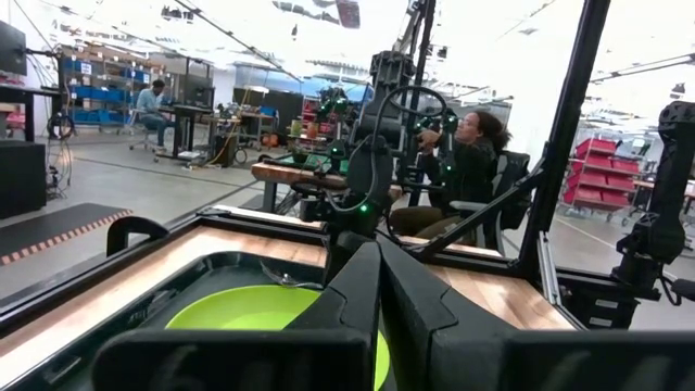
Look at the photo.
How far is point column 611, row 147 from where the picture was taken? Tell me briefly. Approximately 16.3 feet.
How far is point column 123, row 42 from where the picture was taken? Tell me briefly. Approximately 17.9 feet.
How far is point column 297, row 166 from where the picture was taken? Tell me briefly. Approximately 6.5 feet.
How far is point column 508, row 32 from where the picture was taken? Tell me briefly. Approximately 15.2 feet.
